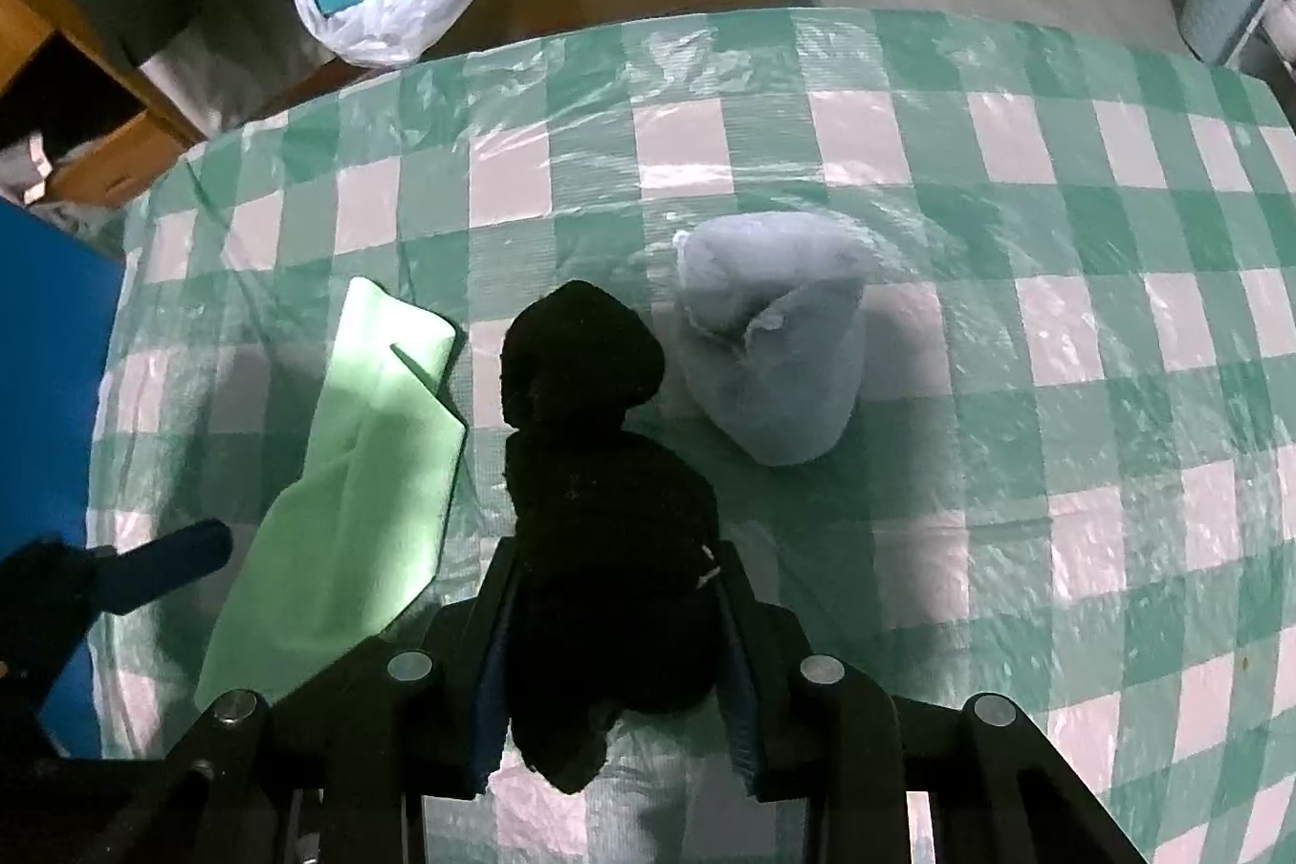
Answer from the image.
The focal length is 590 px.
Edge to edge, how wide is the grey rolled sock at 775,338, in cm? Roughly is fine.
5 cm
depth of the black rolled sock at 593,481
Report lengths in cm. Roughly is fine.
10 cm
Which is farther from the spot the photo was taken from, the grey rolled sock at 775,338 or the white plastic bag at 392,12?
the white plastic bag
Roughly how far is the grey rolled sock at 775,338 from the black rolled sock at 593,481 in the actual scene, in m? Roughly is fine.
0.05 m
